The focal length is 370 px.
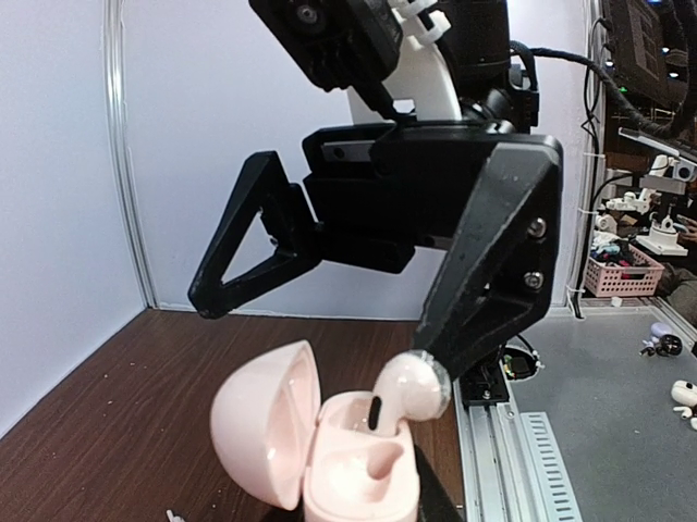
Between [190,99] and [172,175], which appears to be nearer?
[190,99]

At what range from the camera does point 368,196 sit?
6.26 inches

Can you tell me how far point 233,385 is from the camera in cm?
6.7

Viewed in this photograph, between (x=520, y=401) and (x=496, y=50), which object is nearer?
(x=496, y=50)

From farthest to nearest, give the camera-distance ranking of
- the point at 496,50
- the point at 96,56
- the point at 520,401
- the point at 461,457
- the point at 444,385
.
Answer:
the point at 96,56
the point at 520,401
the point at 461,457
the point at 496,50
the point at 444,385

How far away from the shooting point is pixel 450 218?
0.465 ft

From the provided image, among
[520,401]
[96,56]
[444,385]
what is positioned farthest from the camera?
[96,56]

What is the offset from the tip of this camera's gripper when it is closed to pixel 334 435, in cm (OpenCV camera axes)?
(-0.6, -1.9, -2.1)

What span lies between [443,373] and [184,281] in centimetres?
87.3

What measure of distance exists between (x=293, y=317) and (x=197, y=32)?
64.8 cm

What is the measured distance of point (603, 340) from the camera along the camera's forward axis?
58.1 centimetres

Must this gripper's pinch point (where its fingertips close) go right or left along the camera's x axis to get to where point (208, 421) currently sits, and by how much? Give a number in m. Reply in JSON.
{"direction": "left", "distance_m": 0.215}

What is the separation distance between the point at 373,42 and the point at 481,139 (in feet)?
0.15

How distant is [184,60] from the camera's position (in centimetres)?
63.3

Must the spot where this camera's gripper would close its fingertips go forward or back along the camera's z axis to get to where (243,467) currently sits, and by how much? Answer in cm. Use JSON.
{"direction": "back", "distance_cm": 4.0}

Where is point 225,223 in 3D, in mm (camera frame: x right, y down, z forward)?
(-54, -20, 144)

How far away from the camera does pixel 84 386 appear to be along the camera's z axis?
0.51 meters

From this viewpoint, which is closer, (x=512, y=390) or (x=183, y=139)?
(x=512, y=390)

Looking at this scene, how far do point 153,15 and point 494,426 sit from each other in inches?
40.47

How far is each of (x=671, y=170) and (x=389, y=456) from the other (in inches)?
33.74

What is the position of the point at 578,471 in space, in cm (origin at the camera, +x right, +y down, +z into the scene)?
(26.5, 23.9, 33.9)

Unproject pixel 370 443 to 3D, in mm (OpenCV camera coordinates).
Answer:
(3, 35, 69)

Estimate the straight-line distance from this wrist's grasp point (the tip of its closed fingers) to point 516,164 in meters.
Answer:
0.09

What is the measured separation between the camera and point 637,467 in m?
0.32

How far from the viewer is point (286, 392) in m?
0.07

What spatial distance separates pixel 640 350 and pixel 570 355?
0.16m

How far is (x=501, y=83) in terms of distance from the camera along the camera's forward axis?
18.9 centimetres
